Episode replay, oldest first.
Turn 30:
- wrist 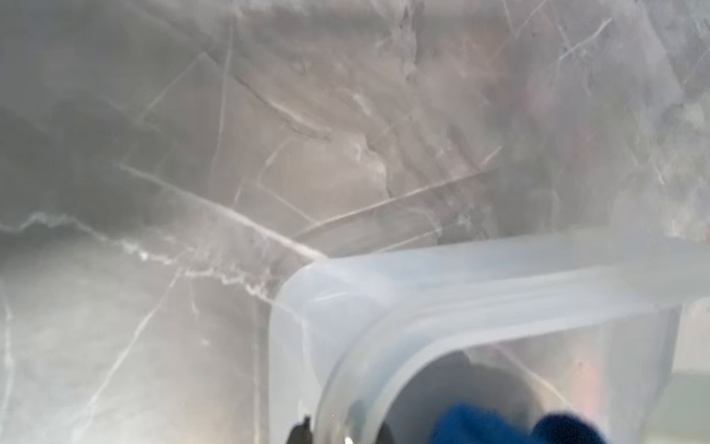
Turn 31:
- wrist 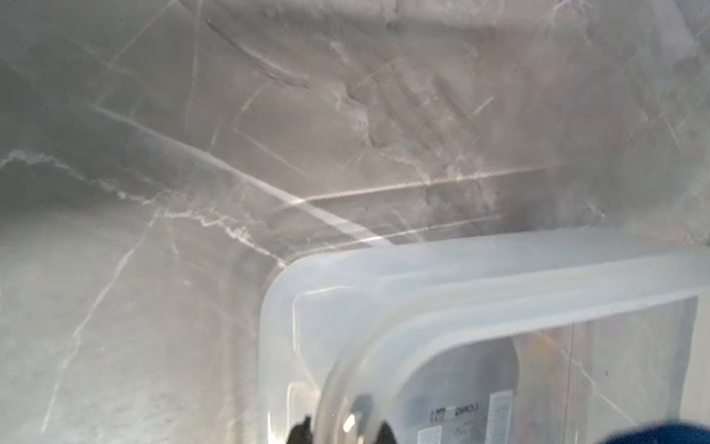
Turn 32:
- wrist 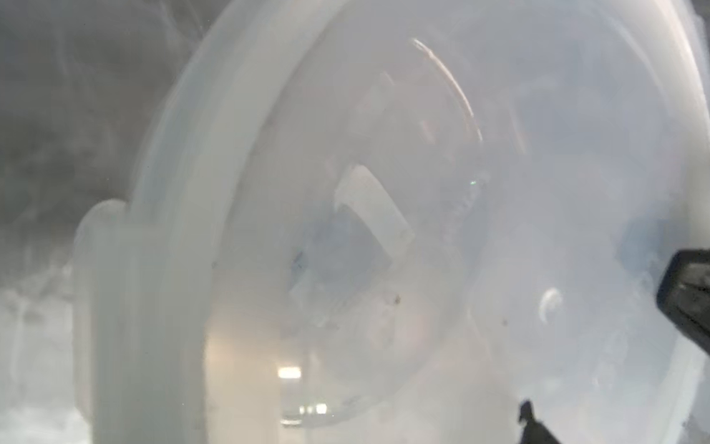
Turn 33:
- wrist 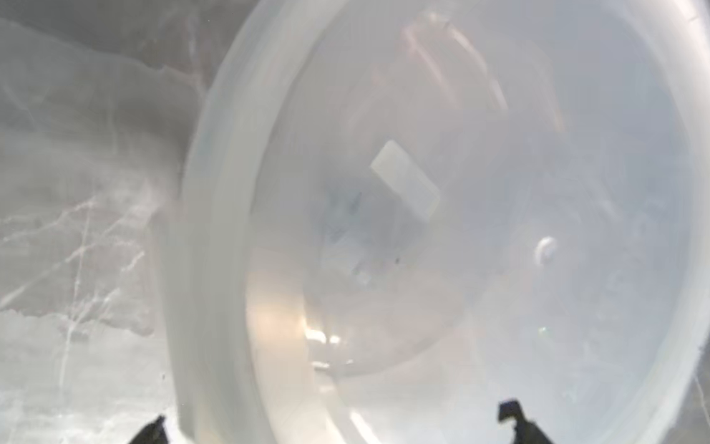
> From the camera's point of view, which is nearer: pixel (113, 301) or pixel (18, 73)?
The closer one is pixel (18, 73).
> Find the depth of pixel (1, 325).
Depth: 5.7 inches.
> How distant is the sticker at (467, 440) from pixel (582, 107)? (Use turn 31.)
About 5.9 inches.
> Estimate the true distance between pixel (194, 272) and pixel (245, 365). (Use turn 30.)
My estimate is 1.3 inches.
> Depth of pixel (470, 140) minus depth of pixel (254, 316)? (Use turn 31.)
by 1.5 inches
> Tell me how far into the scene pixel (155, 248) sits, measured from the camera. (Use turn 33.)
Close to 6.3 inches.
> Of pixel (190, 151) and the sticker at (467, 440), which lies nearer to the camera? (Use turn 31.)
The closer one is pixel (190, 151).
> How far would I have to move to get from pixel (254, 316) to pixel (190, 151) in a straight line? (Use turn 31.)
Roughly 2.1 inches in a straight line.
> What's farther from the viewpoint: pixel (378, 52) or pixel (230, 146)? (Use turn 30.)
Pixel (378, 52).
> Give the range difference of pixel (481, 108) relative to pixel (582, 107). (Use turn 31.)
-1.3 inches.
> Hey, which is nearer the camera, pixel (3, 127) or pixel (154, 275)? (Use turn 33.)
pixel (3, 127)
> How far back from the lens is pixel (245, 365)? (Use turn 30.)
Looks like 5.8 inches.
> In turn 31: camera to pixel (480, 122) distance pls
Roughly 7.6 inches.
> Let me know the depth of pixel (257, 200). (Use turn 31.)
It's about 5.9 inches away.
